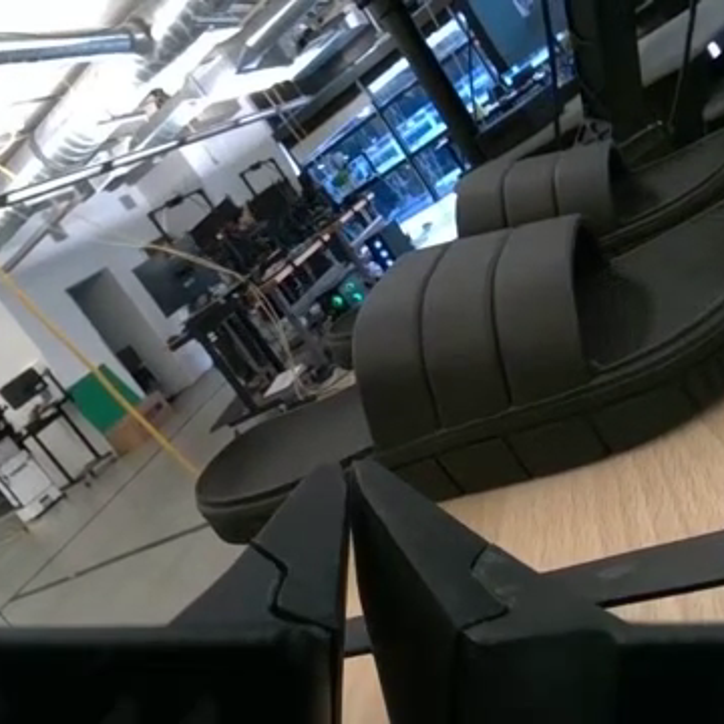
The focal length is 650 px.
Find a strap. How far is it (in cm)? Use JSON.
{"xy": [519, 192], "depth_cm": 28.4}
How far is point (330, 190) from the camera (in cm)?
481.2
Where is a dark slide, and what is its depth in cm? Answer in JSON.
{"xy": [546, 350], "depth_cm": 17.0}
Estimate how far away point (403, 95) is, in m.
4.650
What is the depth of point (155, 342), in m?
5.037
